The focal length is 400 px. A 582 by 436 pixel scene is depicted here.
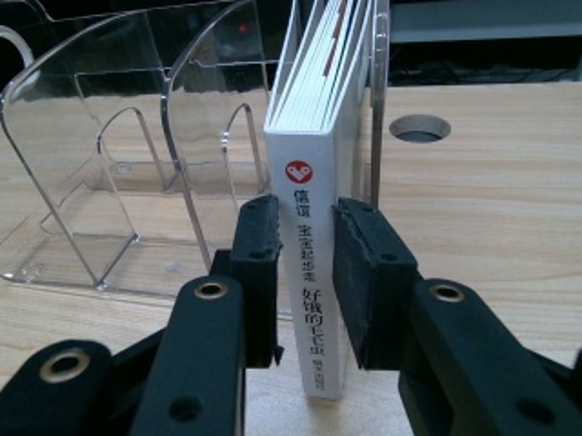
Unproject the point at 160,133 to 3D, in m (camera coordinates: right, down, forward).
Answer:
(-0.097, -0.063, 0.291)

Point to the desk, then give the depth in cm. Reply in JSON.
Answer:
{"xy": [544, 226], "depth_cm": 24.0}

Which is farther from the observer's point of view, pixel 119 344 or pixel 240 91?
pixel 240 91

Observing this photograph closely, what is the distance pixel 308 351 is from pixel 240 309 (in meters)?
0.095

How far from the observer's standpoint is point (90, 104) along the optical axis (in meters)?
0.218

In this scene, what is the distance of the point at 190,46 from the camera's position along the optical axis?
16.5cm

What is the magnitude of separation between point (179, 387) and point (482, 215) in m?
0.244

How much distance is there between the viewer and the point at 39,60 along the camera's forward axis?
0.181 meters

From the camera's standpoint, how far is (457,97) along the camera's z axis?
37.4 centimetres

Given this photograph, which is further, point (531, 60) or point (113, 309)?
point (531, 60)

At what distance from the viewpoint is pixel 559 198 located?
25.6cm

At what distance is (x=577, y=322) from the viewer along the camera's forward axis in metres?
0.191

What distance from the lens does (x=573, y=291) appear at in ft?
0.671

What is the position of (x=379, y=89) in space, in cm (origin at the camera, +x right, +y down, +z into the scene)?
(2.9, -4.2, 13.1)

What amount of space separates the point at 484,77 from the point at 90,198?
196.0 cm

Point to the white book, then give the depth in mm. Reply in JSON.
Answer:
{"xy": [311, 226], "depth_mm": 103}

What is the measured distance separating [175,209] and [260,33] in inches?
5.41

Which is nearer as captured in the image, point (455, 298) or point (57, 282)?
point (455, 298)

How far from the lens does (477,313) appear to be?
0.067 m

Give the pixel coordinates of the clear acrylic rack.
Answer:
[99, 182]
